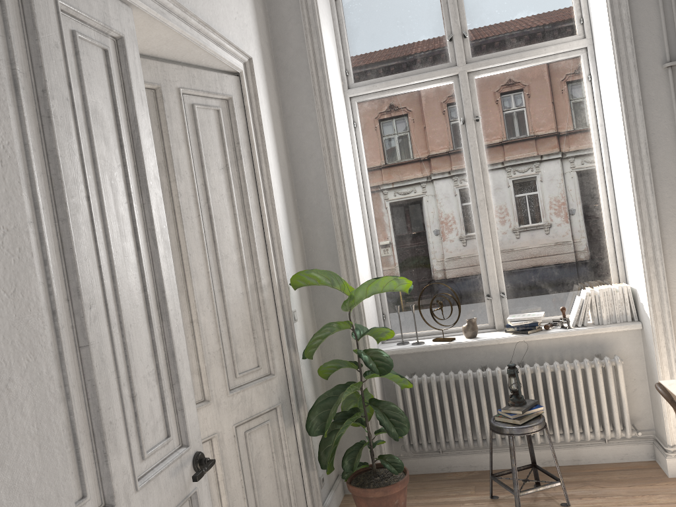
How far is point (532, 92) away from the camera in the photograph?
13.7ft

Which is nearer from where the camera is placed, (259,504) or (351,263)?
(259,504)

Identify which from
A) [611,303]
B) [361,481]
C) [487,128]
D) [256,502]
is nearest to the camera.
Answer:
[256,502]

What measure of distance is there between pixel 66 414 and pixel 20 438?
0.74ft

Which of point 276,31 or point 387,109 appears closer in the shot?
point 276,31

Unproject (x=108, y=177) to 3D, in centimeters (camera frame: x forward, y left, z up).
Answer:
(205, 81, 28)

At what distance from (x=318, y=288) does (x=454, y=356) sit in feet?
3.58

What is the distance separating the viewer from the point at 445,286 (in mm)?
4171

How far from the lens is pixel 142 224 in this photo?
2224 mm

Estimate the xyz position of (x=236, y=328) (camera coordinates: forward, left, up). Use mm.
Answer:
(3188, 552, -381)

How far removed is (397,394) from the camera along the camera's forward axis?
13.5 feet

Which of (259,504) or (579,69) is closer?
(259,504)

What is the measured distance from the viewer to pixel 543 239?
4.23 metres

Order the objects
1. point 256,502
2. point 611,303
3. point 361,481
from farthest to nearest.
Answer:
point 611,303 > point 361,481 > point 256,502

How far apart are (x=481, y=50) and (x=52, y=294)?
11.7ft

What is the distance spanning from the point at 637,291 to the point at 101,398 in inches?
133

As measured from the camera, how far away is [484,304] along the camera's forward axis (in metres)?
4.35

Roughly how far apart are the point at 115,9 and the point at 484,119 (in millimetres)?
2809

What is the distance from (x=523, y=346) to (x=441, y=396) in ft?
2.24

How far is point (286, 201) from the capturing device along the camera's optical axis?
12.7ft

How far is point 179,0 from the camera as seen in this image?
2.72 metres

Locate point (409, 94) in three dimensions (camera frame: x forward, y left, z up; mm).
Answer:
(4382, -536, 1226)

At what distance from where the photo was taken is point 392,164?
175 inches
